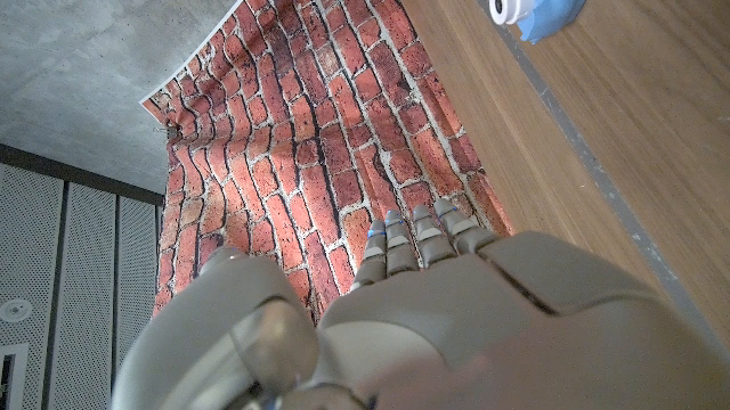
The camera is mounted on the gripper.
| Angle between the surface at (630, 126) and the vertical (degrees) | 90 degrees |
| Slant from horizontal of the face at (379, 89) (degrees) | 83 degrees |
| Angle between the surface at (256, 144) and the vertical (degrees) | 11 degrees |
